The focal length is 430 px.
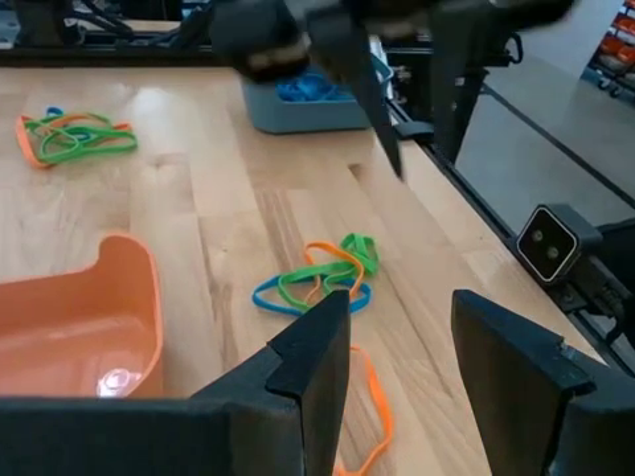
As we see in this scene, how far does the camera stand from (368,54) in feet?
0.706

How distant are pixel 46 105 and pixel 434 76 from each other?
409mm

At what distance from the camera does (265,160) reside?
1.340ft

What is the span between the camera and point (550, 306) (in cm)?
29.2

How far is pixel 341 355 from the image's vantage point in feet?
0.292

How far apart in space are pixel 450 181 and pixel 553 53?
3663mm

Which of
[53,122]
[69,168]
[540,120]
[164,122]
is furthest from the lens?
[540,120]

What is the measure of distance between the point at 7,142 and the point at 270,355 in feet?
1.405

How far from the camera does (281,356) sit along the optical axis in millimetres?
71

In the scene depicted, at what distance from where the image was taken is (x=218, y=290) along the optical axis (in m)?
0.287

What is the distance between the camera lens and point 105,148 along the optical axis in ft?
1.285

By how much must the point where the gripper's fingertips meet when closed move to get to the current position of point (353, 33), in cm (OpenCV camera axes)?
(-0.4, -12.0, 10.2)

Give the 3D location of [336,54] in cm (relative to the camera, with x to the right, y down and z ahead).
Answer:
(1.0, -9.0, 21.2)

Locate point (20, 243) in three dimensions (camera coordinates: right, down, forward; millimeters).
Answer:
(-198, 4, 308)

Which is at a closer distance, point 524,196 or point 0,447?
point 0,447

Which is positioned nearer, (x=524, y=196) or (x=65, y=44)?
(x=65, y=44)

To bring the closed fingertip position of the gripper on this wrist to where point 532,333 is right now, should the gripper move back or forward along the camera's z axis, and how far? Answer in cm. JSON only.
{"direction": "back", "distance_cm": 3.3}

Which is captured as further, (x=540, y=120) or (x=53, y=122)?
(x=540, y=120)

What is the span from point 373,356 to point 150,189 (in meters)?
0.228

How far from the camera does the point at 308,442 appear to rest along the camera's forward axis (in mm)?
63

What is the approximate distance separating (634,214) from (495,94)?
130.5 cm

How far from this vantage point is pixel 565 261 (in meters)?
0.281

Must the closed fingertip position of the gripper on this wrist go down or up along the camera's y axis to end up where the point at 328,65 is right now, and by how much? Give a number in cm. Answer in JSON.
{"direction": "up", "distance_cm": 10.9}

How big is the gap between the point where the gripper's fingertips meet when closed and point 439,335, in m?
0.176

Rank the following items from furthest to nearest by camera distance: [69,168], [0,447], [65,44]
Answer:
[65,44], [69,168], [0,447]

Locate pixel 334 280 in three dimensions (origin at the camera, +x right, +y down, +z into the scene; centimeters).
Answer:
(1.2, 2.9, 29.2)

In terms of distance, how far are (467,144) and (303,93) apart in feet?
6.389
